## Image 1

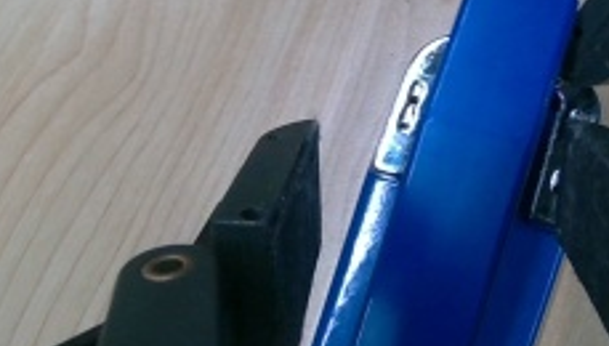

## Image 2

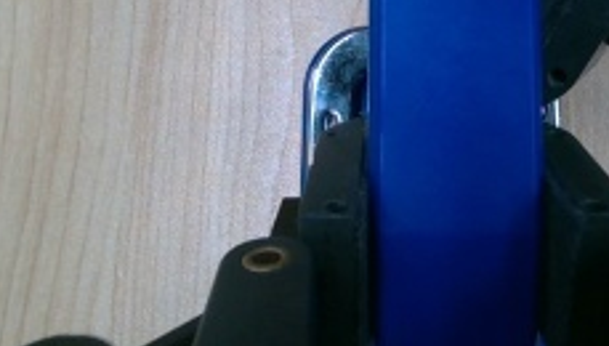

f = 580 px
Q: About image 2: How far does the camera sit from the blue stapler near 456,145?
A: About 0.069 m.
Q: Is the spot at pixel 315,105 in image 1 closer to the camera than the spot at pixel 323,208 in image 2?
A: No.
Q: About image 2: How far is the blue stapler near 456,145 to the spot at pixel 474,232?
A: About 0.011 m.
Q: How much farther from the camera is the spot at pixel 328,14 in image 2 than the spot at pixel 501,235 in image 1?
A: 0.031 m.
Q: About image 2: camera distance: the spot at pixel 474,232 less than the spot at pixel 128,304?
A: Yes.
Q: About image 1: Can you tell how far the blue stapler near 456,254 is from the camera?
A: About 0.110 m.
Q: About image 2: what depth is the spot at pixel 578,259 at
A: About 0.061 m.
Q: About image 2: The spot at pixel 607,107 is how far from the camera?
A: About 0.127 m.
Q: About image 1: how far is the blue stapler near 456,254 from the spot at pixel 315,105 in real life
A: About 0.084 m.
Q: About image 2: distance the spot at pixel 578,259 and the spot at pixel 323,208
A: About 0.029 m.
